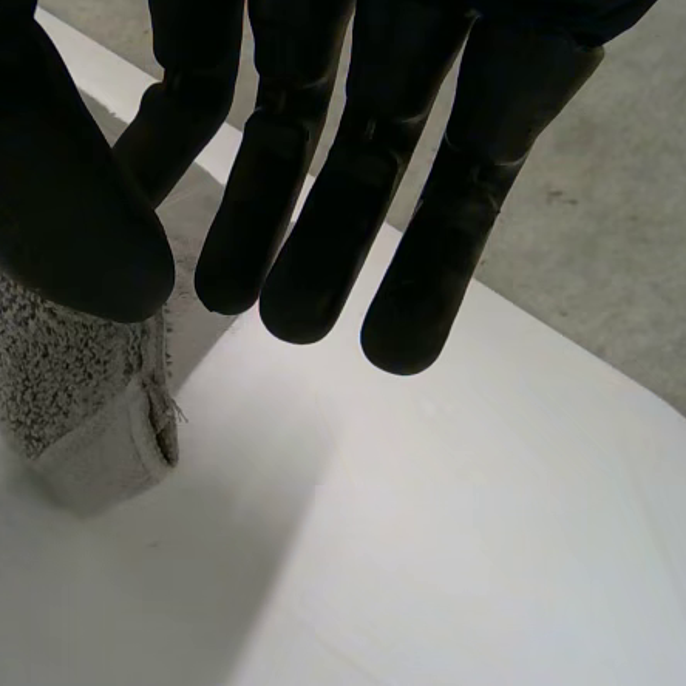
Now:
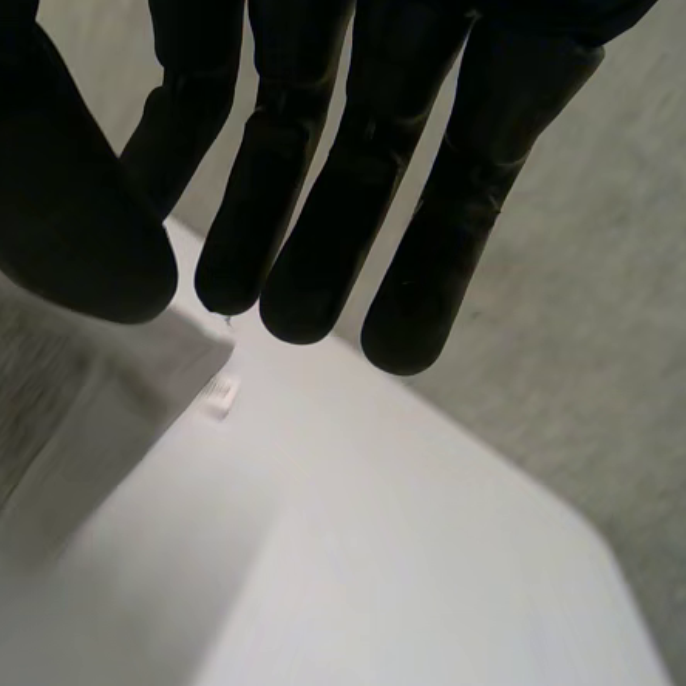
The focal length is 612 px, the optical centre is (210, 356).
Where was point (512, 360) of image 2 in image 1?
[592, 243]
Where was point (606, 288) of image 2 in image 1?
out of view
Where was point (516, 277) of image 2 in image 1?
[599, 151]
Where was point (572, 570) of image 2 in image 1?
[667, 448]
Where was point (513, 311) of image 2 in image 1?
[595, 189]
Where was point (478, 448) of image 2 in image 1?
[556, 337]
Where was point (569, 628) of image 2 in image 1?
[672, 497]
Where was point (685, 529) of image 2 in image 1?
out of view
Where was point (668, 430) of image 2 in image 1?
out of view
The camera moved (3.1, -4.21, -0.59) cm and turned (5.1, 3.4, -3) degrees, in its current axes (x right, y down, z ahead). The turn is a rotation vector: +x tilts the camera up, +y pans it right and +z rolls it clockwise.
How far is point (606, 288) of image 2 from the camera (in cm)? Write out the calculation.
Same point in image 1: out of view, so can't triangulate
Depth by eye ≈ 57.8 cm
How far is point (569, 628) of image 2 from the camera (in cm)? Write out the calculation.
Same point in image 1: (672, 497)
Lens distortion: small
With the camera's turn undone = (672, 497) rotated by (-5.1, -3.4, 3) degrees = (619, 571)
Disparity in y = 571 − 628 = -57 px
Pixels from centre = 571 − 356 = 215 px
Depth = (focal length × move down − pixels from centre × move ahead) ÷ disparity = (612 × (-4.21) − 215 × (-0.59)) ÷ (-57) = (-2576.52 − (-126.85)) ÷ (-57) = -2449.67 ÷ (-57) = 43.0 cm
